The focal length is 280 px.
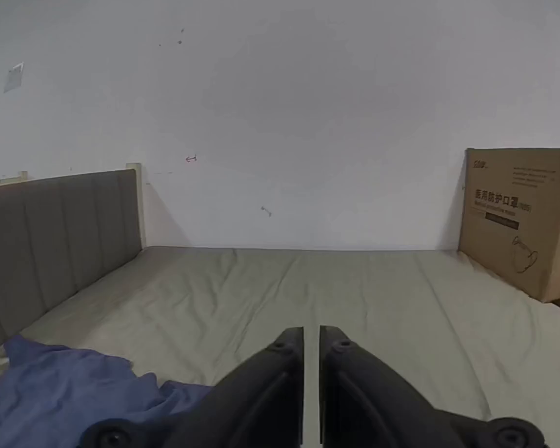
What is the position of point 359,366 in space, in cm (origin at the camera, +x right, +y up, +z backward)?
(2.4, -4.5, -7.8)

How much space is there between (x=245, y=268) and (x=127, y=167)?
750 mm

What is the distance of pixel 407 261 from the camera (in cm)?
102.8

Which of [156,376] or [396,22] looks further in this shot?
[396,22]

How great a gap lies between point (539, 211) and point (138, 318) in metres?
1.231

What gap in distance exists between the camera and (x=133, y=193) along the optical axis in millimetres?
1103

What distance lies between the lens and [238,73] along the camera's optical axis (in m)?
1.060

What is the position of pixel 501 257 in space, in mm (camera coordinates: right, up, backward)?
(846, -138, -834)

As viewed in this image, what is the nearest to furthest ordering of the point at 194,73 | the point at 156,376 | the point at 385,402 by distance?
the point at 385,402 → the point at 156,376 → the point at 194,73

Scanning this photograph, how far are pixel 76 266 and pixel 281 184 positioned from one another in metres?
0.835

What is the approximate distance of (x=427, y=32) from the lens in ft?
3.111

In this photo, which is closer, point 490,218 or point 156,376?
point 156,376

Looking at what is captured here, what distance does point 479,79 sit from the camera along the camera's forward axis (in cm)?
97.2

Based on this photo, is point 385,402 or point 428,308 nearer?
point 385,402

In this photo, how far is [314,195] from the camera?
3.786 ft

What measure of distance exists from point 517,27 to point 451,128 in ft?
2.737

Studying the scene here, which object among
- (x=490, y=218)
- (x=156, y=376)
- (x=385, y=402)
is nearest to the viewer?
(x=385, y=402)

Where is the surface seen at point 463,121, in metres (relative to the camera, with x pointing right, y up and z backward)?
(0.839, 0.474, -1.034)

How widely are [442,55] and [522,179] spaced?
684mm

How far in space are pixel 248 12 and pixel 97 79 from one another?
814 mm

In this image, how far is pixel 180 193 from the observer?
1188 mm

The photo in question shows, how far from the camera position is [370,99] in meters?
1.049

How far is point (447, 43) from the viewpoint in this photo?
94.9cm
